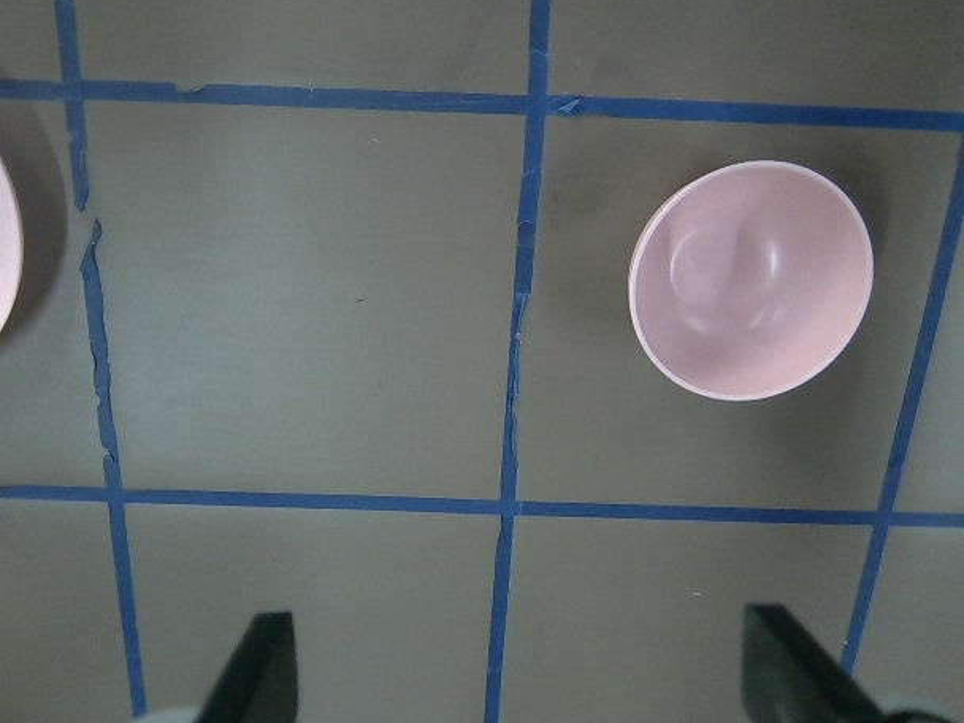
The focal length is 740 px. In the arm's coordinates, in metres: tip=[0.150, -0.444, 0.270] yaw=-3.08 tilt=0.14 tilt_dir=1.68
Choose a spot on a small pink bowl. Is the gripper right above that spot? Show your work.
Small pink bowl: at (750, 270)
Going straight down, the gripper lands at: (480, 348)
Offset right in the image ≈ 0.149 m
Offset up in the image ≈ 0.043 m
Image right, in the arm's axes = (cos(yaw), sin(yaw)) = (cos(-3.08), sin(-3.08)) = (-0.998, -0.062)
Image up, in the arm's axes = (-sin(yaw), cos(yaw)) = (0.062, -0.998)
Move = offset right · image right + offset up · image up = 0.149 · (-0.998, -0.062) + 0.043 · (0.062, -0.998) = (-0.146, -0.052) m
New position = tip + move = (0.150, -0.444) + (-0.146, -0.052) = (0.004, -0.496) m
Distance to move = √((-0.146)² + (-0.052)²) = 0.155 m
Lined up (within 0.02 m)? 0.155 ≥ 0.02, so no
